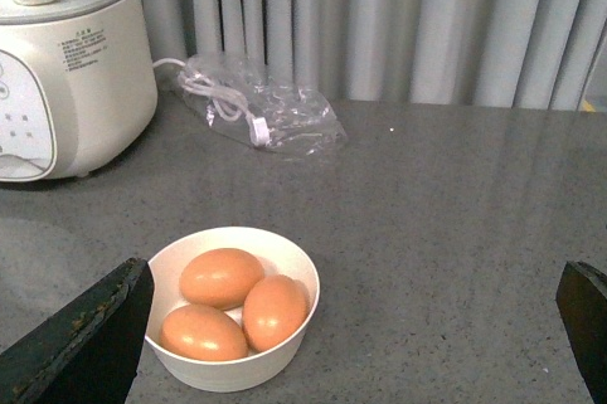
Side offset from my fingertips to the bowl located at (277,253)? I need it in mm. Tell me briefly.
=> It's 29 millimetres left.
I want to know how far the bowl is from the camera. I need it in mm. Tell me briefly.
=> The depth is 366 millimetres.
